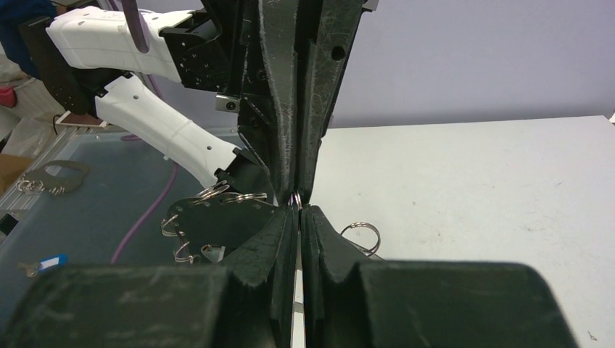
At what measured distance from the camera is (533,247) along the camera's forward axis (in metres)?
0.48

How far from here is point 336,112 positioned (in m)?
0.72

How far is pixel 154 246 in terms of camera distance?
0.54 m

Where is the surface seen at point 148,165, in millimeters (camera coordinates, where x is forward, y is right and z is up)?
(687, -344, 17)

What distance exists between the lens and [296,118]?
0.501 feet

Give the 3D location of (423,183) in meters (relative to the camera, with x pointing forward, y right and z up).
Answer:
(0.592, 0.223, -0.020)

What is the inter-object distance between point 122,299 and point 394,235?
52.4 centimetres

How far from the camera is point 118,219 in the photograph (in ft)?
1.93

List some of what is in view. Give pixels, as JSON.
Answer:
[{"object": "spare ring", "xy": [360, 233]}]

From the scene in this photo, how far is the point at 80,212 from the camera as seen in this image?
0.61 m

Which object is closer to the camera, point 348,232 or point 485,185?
point 348,232

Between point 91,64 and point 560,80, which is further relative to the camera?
point 560,80

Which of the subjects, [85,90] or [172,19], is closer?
[172,19]

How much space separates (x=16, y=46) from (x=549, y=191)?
1654 mm

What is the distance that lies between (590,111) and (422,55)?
429 millimetres

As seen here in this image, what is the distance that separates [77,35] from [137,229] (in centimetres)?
34.1

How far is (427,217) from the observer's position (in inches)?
21.23

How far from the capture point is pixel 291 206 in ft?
0.47
